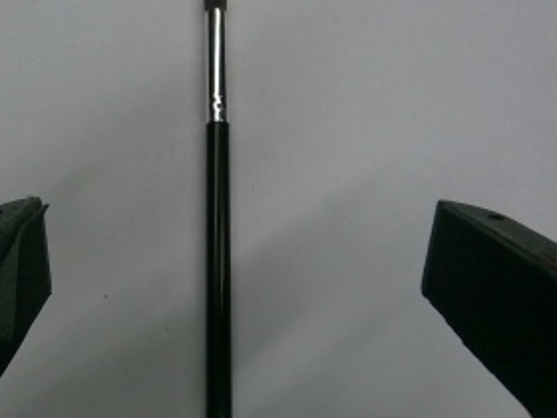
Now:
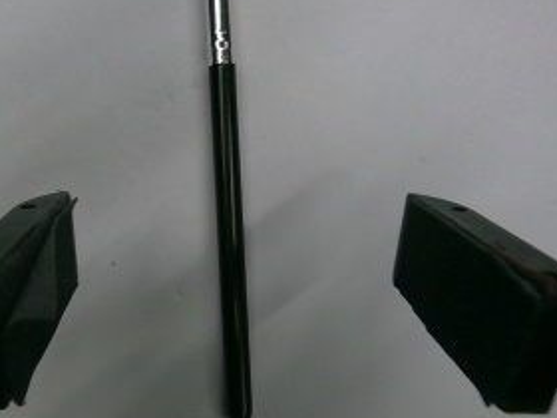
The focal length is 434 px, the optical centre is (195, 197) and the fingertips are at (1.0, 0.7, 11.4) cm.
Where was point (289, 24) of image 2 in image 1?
[277, 95]
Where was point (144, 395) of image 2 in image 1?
out of view
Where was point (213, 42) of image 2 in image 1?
[211, 104]
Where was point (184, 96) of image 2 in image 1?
[182, 149]
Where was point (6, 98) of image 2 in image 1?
[25, 141]
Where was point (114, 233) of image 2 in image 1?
[108, 269]
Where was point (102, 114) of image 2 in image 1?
[108, 160]
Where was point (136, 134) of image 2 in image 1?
[137, 178]
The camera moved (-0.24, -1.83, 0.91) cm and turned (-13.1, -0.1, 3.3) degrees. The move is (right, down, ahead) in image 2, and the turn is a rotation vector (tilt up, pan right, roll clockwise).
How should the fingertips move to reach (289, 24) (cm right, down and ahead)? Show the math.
Match in image 1: (277, 95)
Lens distortion: small
With the camera's turn undone = (277, 95) rotated by (13.1, 0.1, -3.3) degrees = (275, -23)
Shift in y = -23 - 24 = -47 px
Pixels from centre = -23 - 197 = -220 px
Depth = (focal length × move down - pixels from centre × move ahead) / shift = (434 × (-1.83) - (-220) × 0.91) / (-47) = (-794.22 - (-200.2)) / (-47) = -594.02 / (-47) = 12.6 cm
Right of the camera = (x - centre x) × depth / focal length = (289 - 195) × 12.6 / 434 = 2.7 cm
Down from the camera = (y - centre y) × depth / focal length = (24 - 197) × 12.6 / 434 = -5.0 cm
Offset = (right, down, depth) - fingertips = (2.7, -5.0, 12.6) - (1.0, 0.7, 11.4) = (1.7, -5.7, 1.2) cm
Between the fingers? no
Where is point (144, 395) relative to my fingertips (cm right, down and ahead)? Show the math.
Match in image 1: out of view, so can't triangulate
Depth by eye ≈ 12.7 cm
Right of the camera = (x - centre x) × depth / focal length = (144 - 195) × 12.7 / 434 = -1.5 cm
Down from the camera = (y - centre y) × depth / focal length = (395 - 197) × 12.7 / 434 = 5.8 cm
Offset = (right, down, depth) - fingertips = (-1.5, 5.8, 12.7) - (1.0, 0.7, 11.4) = (-2.5, 5.1, 1.3) cm
Between the fingers? no
